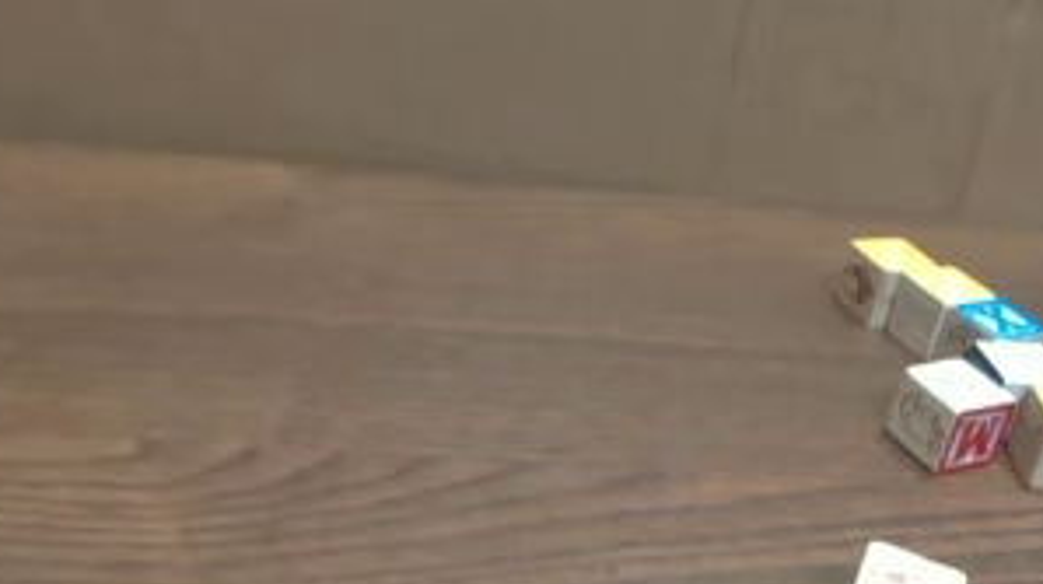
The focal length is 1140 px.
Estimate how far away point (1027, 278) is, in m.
0.586
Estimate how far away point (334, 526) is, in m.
0.363
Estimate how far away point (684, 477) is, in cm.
40.6
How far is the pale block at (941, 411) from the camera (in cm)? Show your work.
Physical span: about 4.4 cm
Endpoints: (900, 384), (999, 450)
Span in the image = sqrt((999 - 900)^2 + (450 - 384)^2) = 119 px
Distance from the camera = focal length * physical span / span in the image = 1140 * 4.4 / 119 = 42.2 cm
